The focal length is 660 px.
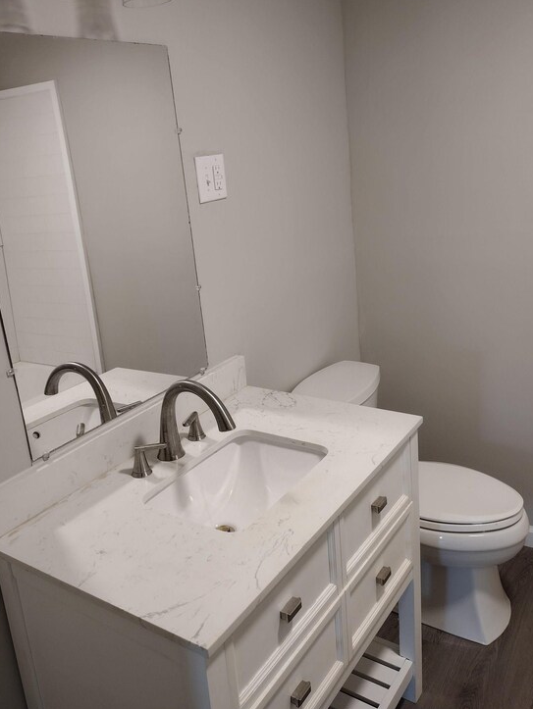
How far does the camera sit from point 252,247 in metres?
1.92

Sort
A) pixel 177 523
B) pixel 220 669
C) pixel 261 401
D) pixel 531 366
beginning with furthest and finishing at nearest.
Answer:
pixel 531 366, pixel 261 401, pixel 177 523, pixel 220 669

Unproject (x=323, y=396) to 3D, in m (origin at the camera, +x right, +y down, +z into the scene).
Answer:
(0.18, 0.13, 2.11)

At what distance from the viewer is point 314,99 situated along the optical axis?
2.15 meters

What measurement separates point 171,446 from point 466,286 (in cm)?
132

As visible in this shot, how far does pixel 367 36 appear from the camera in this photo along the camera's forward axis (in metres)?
2.24

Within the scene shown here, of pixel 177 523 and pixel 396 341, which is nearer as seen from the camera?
pixel 177 523

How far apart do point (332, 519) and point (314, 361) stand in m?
1.10

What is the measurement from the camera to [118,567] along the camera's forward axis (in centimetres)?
112

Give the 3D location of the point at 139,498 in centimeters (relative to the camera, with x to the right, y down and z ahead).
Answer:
(-25, 29, 133)

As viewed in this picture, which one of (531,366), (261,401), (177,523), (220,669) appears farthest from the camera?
(531,366)

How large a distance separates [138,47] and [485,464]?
6.04ft

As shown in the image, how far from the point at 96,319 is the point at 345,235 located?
1.25 meters

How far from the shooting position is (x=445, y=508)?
76.1 inches

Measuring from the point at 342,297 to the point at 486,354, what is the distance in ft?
1.79

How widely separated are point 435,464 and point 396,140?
1.11 m

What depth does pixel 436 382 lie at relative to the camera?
8.14 feet

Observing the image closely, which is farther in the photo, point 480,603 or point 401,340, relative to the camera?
point 401,340

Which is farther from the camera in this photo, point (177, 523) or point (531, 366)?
point (531, 366)

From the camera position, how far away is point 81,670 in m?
1.20

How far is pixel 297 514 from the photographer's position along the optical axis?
124 cm

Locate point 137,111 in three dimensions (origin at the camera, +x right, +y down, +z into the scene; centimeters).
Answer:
(-30, -56, 150)

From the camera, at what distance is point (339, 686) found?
137 centimetres
